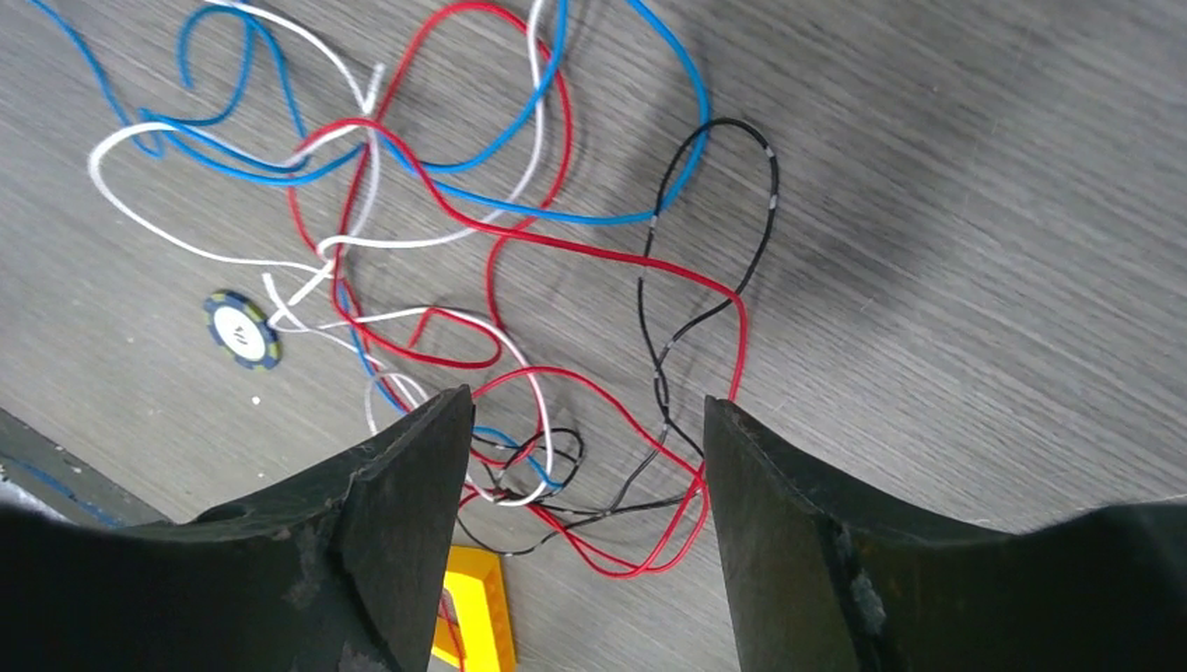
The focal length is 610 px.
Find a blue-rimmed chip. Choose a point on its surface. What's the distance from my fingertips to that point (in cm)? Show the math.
Where the fingertips would meet: at (584, 406), depth: about 14.9 cm
Blue-rimmed chip: at (237, 321), depth: about 26.1 cm
Ahead = object depth - fingertip depth = 26.1 - 14.9 = 11.2 cm
Right of the fingertips: about -15.3 cm
Down from the fingertips: about -2.4 cm
Total distance = sqrt(ahead^2 + right^2 + down^2) = sqrt(11.2^2 + (-15.3)^2 + (-2.4)^2) = 19.1 cm
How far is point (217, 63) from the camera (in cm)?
19.6
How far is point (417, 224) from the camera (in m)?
0.20
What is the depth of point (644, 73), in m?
0.15
